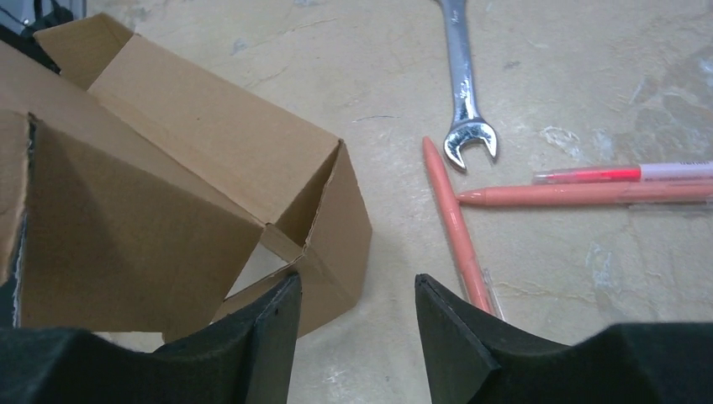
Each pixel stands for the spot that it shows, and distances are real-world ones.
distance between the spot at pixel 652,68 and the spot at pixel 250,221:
9.6 inches.
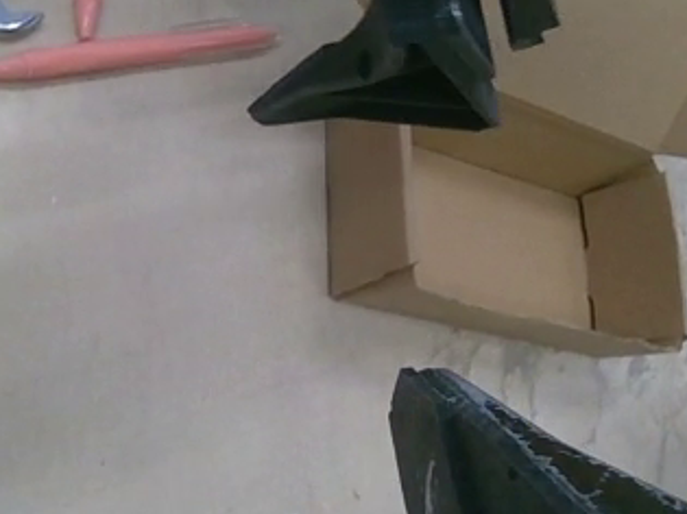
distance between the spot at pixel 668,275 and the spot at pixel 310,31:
8.5 inches.
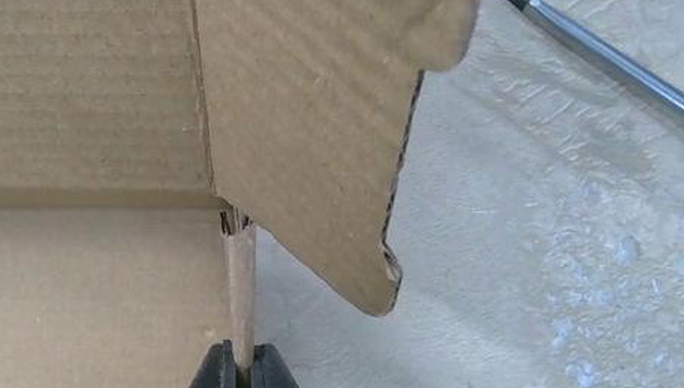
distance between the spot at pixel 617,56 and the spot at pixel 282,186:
5.6 inches.
